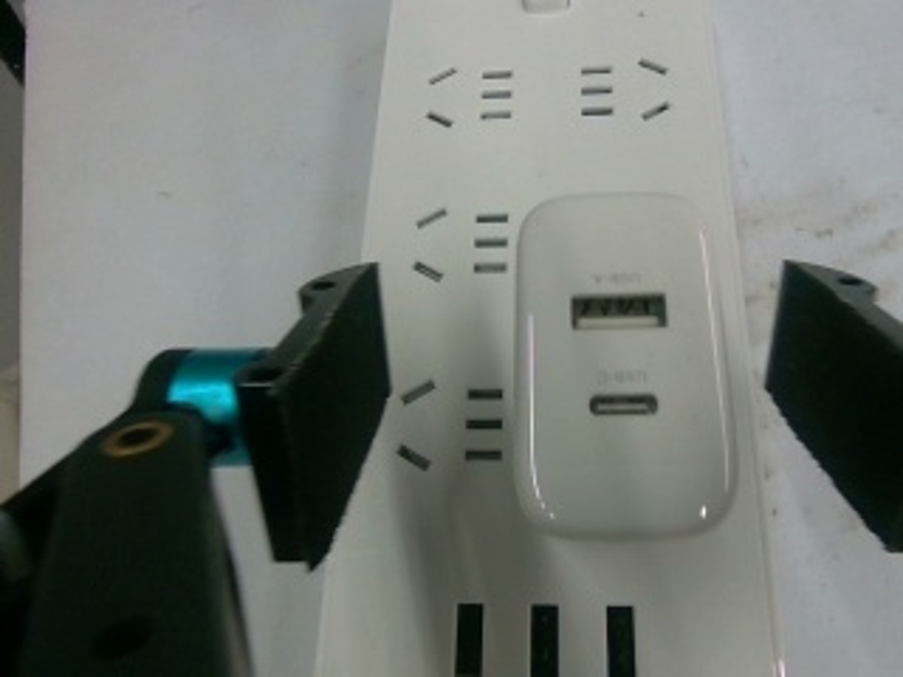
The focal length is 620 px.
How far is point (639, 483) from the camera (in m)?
0.12
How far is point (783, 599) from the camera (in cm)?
13.9
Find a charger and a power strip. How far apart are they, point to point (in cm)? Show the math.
Charger: at (625, 368), depth ≈ 12.4 cm
Power strip: at (554, 114), depth ≈ 15.2 cm
Offset in the image plane ≈ 6.3 cm
Depth offset = 15.2 − 12.4 = 2.8 cm
Total distance = √(offset in the image plane² + depth offset²) = √(6.3² + 2.8²) = 6.9 cm
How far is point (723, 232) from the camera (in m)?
0.14
